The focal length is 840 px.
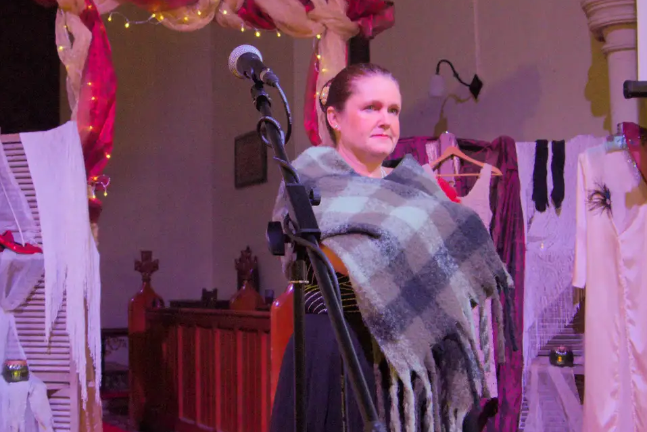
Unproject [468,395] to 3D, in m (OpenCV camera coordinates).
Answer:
(0.28, 0.35, 1.62)

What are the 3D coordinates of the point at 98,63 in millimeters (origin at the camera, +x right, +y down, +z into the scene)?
(-1093, -736, 4167)

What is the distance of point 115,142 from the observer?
852 cm

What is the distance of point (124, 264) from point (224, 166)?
1417mm

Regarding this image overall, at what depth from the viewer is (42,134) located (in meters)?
3.64

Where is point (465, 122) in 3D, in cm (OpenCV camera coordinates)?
(101, -66, 601)

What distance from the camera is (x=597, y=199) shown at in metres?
3.81

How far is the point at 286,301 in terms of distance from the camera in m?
3.12

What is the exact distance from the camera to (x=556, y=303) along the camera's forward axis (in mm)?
3951

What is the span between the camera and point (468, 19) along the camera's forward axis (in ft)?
19.4

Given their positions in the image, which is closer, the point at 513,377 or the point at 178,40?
the point at 513,377

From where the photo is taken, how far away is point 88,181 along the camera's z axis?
159 inches

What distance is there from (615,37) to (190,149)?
5292mm

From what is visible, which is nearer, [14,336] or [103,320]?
[14,336]

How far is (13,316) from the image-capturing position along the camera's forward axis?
3.48 metres

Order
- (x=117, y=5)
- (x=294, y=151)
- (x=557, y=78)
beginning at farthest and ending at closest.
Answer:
(x=294, y=151) → (x=557, y=78) → (x=117, y=5)

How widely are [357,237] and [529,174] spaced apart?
2.56 meters

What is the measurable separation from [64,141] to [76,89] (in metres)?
0.62

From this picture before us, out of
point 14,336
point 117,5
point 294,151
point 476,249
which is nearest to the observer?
point 476,249

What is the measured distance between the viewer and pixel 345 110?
1.85 m

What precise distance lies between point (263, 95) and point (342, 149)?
487 mm

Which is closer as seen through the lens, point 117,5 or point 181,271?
point 117,5

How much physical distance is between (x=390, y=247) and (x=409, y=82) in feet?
16.6
